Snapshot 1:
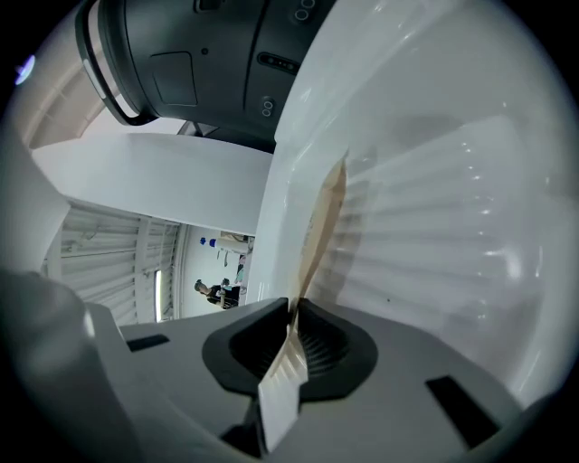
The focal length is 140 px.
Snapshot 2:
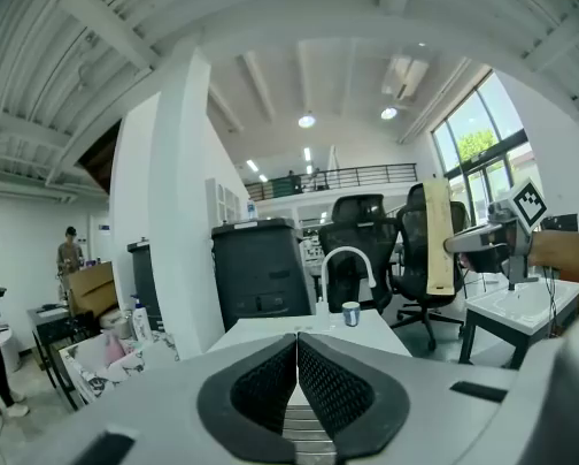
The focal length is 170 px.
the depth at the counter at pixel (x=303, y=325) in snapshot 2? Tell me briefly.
Depth: 73 cm.
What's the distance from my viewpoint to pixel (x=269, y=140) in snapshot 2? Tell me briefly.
618 cm from the camera.
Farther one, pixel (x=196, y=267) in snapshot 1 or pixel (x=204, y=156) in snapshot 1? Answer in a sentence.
The farther one is pixel (x=196, y=267) in snapshot 1.
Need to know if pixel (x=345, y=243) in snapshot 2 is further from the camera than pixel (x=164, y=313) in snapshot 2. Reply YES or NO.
YES
